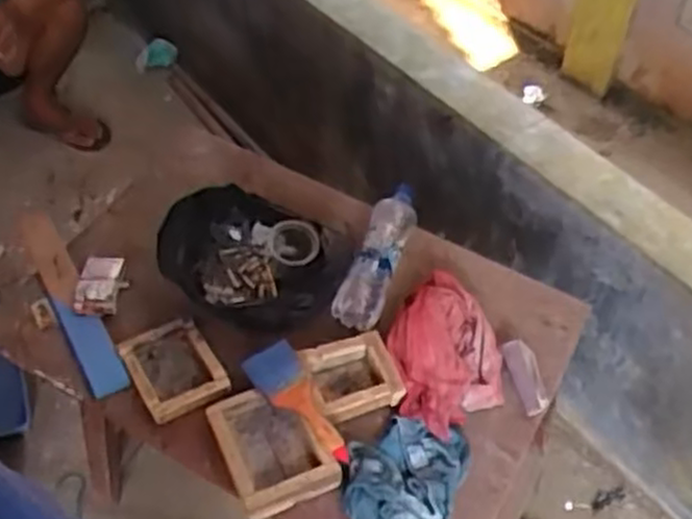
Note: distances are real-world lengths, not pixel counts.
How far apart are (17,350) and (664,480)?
3.632ft

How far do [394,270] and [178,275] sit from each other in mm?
295

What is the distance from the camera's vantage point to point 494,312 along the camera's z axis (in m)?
1.133

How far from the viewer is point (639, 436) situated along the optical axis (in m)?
1.421

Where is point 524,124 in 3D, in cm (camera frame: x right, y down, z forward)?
(29.9, -22.6, 132.5)

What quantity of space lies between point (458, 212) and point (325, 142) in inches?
15.28

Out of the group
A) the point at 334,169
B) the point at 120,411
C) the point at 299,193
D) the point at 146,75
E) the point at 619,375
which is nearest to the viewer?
the point at 120,411

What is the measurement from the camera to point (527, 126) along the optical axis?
1.318 m

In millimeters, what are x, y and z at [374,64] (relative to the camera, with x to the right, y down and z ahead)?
(51, -347, 1413)

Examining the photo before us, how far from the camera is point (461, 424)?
3.270ft

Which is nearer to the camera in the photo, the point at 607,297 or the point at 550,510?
the point at 607,297

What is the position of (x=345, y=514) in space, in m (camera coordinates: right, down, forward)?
(0.000, 0.299, 0.936)

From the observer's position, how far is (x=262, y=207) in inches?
42.96

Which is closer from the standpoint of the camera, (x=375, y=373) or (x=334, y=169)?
(x=375, y=373)

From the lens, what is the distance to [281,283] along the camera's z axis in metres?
1.078

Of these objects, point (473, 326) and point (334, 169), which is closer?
point (473, 326)

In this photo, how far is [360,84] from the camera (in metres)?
1.499

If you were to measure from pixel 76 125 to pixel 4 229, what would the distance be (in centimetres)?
30.1

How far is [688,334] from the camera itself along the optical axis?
3.850ft

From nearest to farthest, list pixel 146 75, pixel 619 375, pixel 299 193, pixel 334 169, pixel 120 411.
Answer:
pixel 120 411, pixel 299 193, pixel 619 375, pixel 334 169, pixel 146 75

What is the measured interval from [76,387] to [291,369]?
0.922 feet

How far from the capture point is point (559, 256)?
130.0cm

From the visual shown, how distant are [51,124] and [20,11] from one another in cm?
37.2
